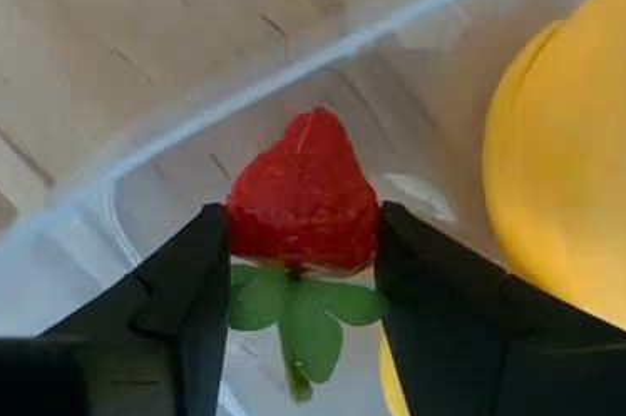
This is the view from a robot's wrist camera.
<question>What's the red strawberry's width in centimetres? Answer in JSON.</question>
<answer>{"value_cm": 2.6}</answer>
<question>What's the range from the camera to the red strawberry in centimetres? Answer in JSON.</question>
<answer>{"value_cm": 9.5}</answer>
